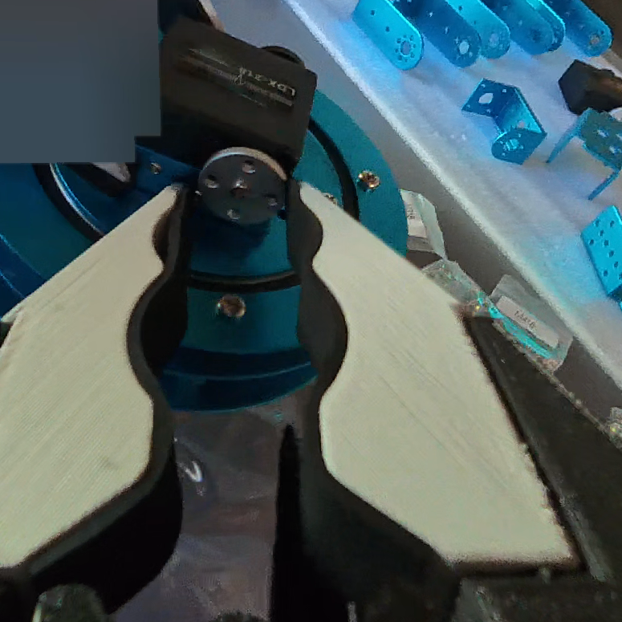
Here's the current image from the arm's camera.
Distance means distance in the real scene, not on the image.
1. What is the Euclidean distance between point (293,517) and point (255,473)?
roughly 1.7 centimeters
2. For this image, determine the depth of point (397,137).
I'd estimate 35.4 centimeters.
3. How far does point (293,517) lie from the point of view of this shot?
Maybe 20.0 centimeters.
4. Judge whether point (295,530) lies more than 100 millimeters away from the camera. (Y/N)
Y
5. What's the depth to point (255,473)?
Around 20.3 centimeters.
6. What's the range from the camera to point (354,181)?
18.7 centimeters, roughly.
